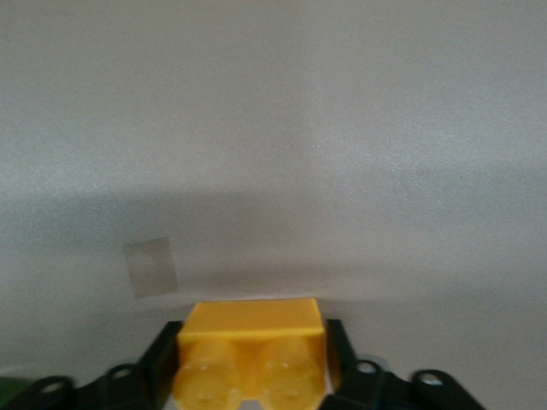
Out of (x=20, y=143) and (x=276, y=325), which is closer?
(x=276, y=325)

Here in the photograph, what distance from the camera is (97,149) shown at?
0.550 feet

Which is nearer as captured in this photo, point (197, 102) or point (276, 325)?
point (276, 325)

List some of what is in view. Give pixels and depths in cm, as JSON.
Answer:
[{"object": "yellow block", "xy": [249, 360], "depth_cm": 13.9}]

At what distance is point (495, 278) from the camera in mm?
178

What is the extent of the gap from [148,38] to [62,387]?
6.05 inches

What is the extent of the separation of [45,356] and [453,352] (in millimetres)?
220

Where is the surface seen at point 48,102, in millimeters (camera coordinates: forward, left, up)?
(165, 115, 54)

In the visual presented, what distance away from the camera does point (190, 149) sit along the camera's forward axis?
0.554ft

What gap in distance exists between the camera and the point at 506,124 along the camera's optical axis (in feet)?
0.56

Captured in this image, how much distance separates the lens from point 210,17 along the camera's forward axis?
164 millimetres

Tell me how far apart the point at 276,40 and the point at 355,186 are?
0.08m

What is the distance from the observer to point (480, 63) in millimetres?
169

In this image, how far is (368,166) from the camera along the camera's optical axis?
6.75 inches

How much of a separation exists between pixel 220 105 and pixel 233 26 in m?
0.04

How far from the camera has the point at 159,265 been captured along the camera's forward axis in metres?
0.17

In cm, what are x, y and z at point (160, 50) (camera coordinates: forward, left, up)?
(16.5, 5.8, 7.9)
